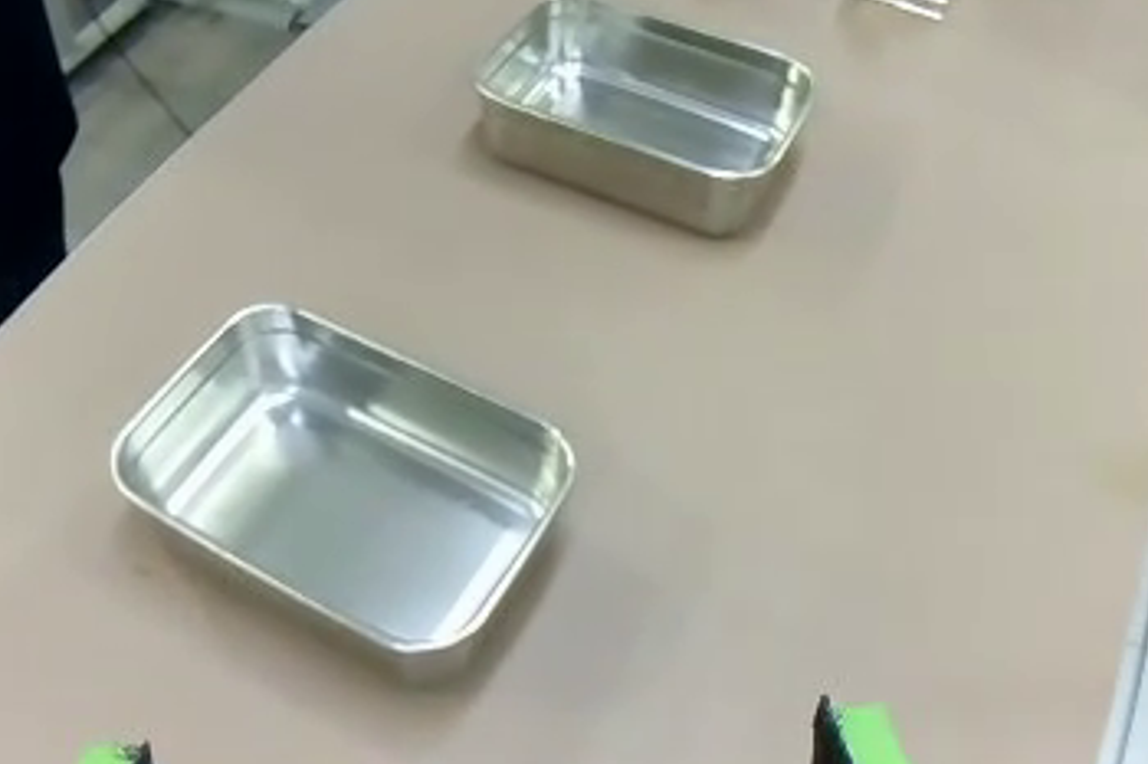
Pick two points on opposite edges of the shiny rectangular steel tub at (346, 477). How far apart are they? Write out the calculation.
Actual span ~ 18.0 cm
Opposite edges: (177, 371), (515, 572)
Span in pixels = sqrt((515 - 177)**2 + (572 - 371)**2) = 393 px
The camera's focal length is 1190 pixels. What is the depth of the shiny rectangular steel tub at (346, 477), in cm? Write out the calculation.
Distance from the camera = focal length * actual span / span in pixels = 1190 * 18.0 / 393 = 54.5 cm
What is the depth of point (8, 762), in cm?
47.4
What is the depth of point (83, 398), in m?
0.597
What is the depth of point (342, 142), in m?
0.717
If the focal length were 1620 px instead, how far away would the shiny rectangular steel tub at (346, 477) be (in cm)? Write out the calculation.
Distance from the camera = focal length * actual span / span in pixels = 1620 * 18.0 / 393 = 74.2 cm
